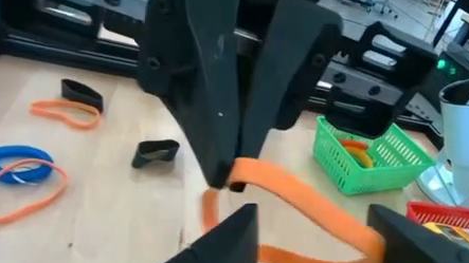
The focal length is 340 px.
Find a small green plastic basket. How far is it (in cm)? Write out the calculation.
Position in the image: (391, 176)
Endpoints: (313, 153), (429, 166)
Apparent size = √((429 - 313)² + (166 - 153)²) = 117 px
True size ≈ 16.3 cm
Distance from the camera = focal length × true size / apparent size = 340 × 16.3 / 117 = 47.4 cm
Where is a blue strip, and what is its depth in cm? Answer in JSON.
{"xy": [38, 173], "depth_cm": 31.4}
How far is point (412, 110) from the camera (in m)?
0.726
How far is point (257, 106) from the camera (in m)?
0.110
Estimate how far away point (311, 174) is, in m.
0.464
